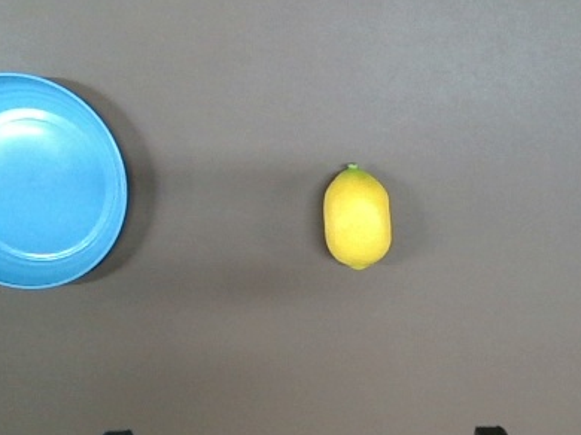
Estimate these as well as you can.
Do you know how wide the lemon is in centimetres? Roughly is fine.
Answer:
6 centimeters
What's the biggest dimension of the lemon in centimetres? Roughly is fine.
Answer:
9 centimeters
How far back from the lens is the lemon in centimetres? Roughly is fine.
Answer:
48 centimeters
